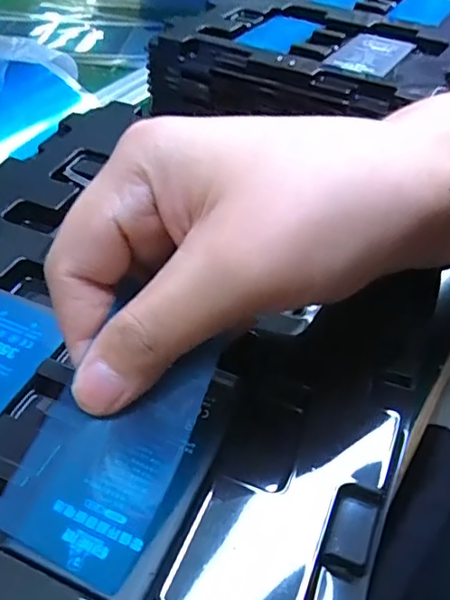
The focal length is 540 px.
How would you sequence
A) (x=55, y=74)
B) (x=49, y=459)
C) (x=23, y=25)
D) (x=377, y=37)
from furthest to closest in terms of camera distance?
1. (x=23, y=25)
2. (x=377, y=37)
3. (x=55, y=74)
4. (x=49, y=459)

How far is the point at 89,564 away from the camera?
13.9 centimetres

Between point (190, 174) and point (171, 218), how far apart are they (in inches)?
0.48

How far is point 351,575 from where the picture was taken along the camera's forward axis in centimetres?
14.9

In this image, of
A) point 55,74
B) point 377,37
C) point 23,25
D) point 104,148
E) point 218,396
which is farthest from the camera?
point 23,25

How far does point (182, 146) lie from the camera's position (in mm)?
142

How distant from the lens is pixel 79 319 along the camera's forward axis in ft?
0.50

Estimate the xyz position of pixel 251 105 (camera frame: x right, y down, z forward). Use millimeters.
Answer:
(17, -135, 394)

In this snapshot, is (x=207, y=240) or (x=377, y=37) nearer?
(x=207, y=240)

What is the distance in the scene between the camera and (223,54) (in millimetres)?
397

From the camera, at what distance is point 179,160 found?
142 millimetres

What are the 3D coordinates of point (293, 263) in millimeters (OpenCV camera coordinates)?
(16, -9, 136)

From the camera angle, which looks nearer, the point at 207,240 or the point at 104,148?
the point at 207,240

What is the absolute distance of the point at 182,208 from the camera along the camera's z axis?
0.469 ft

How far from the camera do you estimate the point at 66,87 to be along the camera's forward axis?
0.39 meters

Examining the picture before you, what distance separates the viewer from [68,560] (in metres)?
0.14

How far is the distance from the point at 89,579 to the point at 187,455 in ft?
0.15

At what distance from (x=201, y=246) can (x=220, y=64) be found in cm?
29.9

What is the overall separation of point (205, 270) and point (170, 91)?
1.065 ft

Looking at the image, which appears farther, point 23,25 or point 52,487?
point 23,25

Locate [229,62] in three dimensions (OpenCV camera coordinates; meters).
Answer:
(0.002, -0.164, 0.392)

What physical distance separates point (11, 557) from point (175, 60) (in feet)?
1.19

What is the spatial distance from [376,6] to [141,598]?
1.656ft
